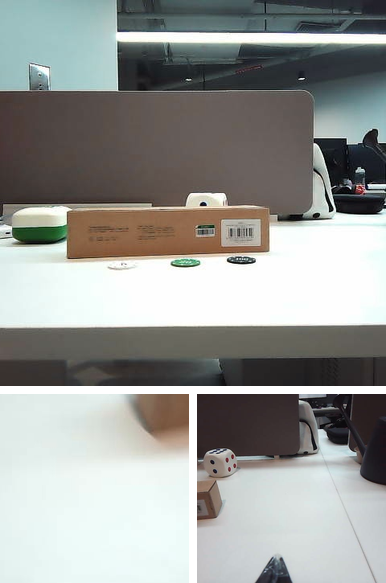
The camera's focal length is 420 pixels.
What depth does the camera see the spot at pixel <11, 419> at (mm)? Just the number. 368
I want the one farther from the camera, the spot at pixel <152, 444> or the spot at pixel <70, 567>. spot at pixel <152, 444>
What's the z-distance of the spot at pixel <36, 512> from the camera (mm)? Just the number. 293
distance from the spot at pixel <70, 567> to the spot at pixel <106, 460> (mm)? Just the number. 101
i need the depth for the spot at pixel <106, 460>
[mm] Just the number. 330
